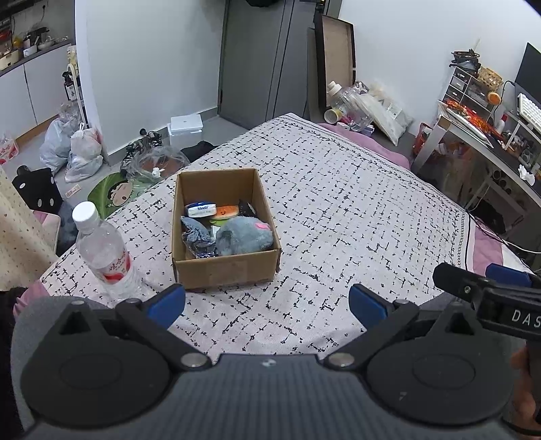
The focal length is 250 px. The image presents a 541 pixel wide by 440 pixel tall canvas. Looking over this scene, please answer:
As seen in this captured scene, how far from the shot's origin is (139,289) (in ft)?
1.20

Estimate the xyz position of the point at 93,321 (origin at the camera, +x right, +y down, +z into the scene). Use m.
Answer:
(-0.059, 0.032, 0.065)

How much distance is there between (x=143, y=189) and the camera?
43.67 inches

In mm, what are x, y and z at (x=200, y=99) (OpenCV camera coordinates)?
(-474, -875, 1551)

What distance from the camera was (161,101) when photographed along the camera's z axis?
1.31 meters

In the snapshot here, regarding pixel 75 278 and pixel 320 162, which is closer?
pixel 75 278

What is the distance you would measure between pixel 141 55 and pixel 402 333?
60.47 inches

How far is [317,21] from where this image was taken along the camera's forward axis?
2.297ft

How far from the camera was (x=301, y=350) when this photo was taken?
13.17 inches

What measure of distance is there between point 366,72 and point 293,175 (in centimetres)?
84.8

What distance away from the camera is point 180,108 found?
57.40 inches

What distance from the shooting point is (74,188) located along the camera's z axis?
108.8 cm

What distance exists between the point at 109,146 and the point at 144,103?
0.33 m

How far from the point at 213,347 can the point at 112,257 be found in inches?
7.40

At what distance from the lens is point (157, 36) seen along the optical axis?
998 millimetres

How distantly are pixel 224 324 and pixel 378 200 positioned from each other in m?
0.47

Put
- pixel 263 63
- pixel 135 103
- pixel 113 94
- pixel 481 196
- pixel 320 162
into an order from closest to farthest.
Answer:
1. pixel 320 162
2. pixel 481 196
3. pixel 113 94
4. pixel 135 103
5. pixel 263 63

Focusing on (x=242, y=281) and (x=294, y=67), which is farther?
(x=294, y=67)

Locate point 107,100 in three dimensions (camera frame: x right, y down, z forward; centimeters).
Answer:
(-86.1, -67.0, 101.6)

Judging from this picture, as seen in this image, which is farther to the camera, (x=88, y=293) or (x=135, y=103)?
(x=135, y=103)

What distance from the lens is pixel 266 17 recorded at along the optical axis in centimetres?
108.7

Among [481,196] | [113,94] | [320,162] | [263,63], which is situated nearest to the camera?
[320,162]

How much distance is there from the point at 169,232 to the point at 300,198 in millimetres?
295
